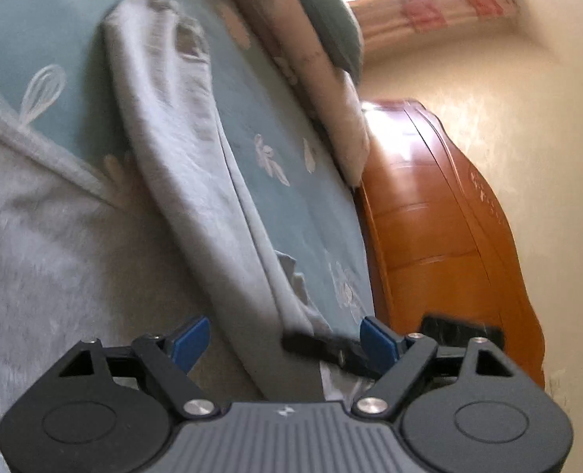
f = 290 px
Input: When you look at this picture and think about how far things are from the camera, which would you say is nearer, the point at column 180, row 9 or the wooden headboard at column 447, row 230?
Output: the point at column 180, row 9
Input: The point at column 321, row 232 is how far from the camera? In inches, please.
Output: 25.2 inches
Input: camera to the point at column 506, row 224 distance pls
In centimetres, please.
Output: 103.3 centimetres
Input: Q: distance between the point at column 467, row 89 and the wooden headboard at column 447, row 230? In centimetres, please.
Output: 123.1 centimetres
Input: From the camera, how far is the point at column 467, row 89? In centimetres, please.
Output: 155.8 centimetres
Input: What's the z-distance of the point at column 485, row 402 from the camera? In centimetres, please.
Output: 5.1 centimetres
